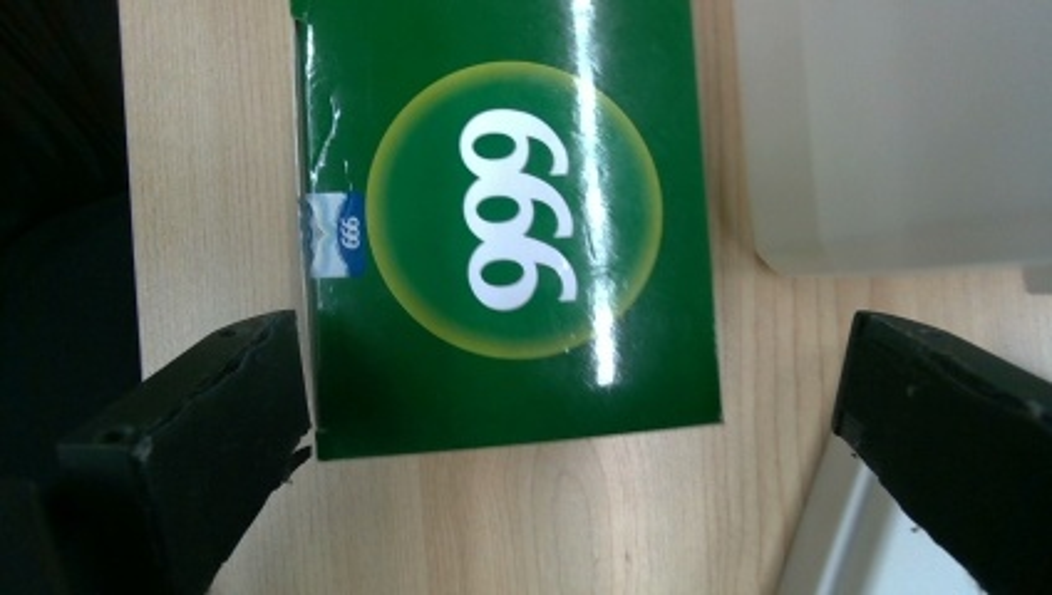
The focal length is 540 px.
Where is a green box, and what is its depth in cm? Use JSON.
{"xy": [504, 229], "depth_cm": 9.7}
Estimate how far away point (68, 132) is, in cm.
27.5
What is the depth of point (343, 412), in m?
0.093
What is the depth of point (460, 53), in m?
0.097
